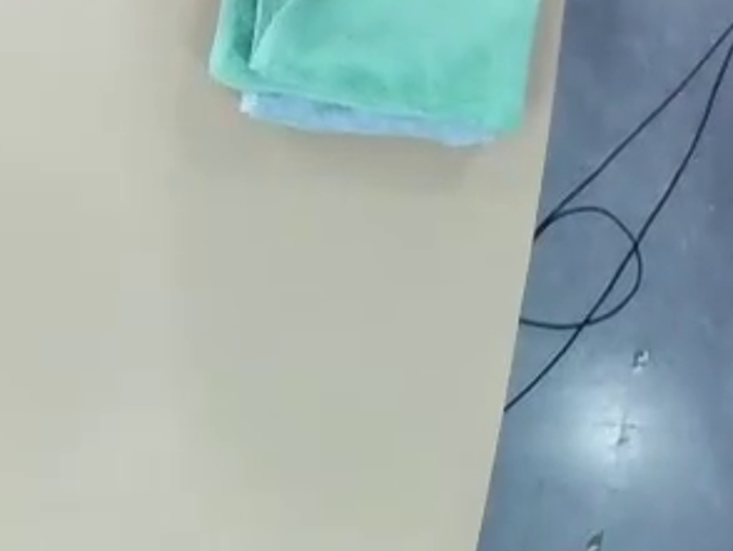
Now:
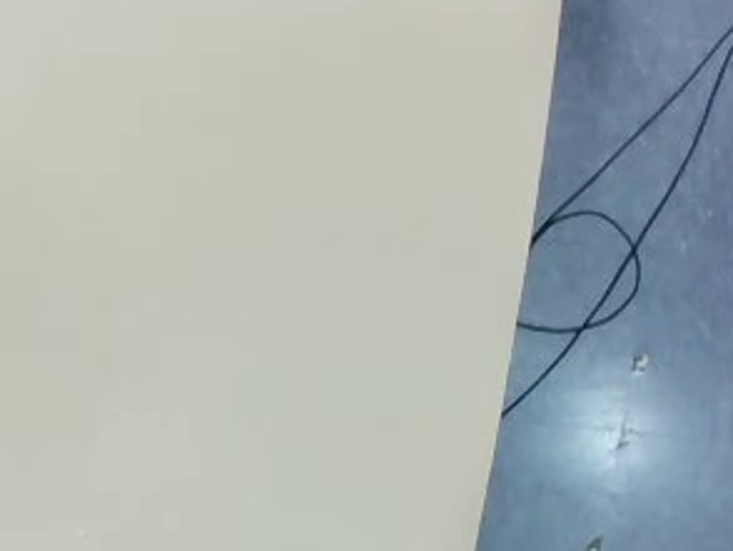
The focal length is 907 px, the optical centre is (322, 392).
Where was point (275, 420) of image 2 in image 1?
[276, 417]
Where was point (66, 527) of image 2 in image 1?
[66, 524]
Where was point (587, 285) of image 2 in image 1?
[588, 281]
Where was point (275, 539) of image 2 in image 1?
[276, 537]
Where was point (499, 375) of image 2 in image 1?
[502, 371]
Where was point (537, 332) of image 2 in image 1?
[539, 328]
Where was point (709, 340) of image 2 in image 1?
[710, 336]
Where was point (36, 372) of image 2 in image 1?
[36, 369]
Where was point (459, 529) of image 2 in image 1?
[461, 527]
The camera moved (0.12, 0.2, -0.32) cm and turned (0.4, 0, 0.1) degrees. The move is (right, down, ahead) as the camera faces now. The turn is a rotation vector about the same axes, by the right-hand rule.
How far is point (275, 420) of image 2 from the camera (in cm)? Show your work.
In image 1: (276, 417)
Lens distortion: small
Without the rotation = (276, 417) rotated by (-0.4, 0, -0.1) degrees = (276, 423)
Parallax in y = 423 - 420 = 3 px, too small to triangulate
Estimated depth ≈ 59.2 cm
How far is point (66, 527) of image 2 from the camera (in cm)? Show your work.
In image 1: (66, 524)
Lens distortion: too large to triangulate
Estimated depth ≈ 61.7 cm
